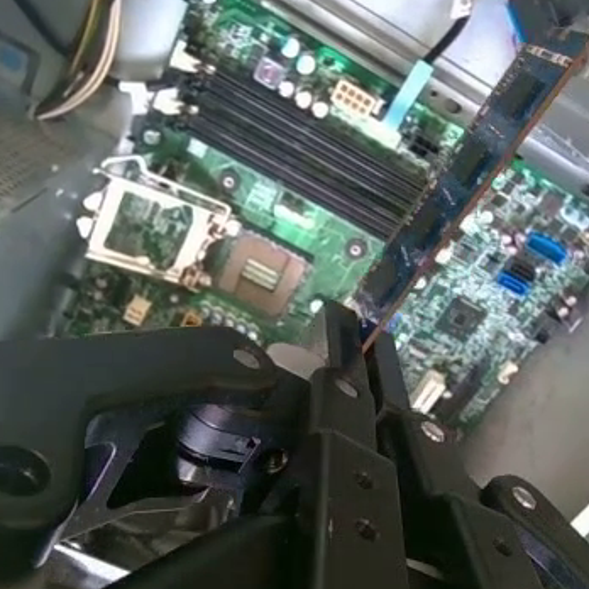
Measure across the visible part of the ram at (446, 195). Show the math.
Physical size ≈ 7.2 cm
Opposite edges: (361, 308), (571, 30)
Apparent size = √((571 - 361)² + (308 - 30)²) = 348 px
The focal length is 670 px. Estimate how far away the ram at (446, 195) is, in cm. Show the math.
Depth = focal length × physical size / apparent size = 670 × 7.2 / 348 = 13.9 cm
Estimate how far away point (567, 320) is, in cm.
36.7
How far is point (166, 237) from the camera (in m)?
0.361
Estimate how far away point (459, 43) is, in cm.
32.1
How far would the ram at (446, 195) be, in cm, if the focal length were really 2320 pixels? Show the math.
Depth = focal length × physical size / apparent size = 2320 × 7.2 / 348 = 48.0 cm
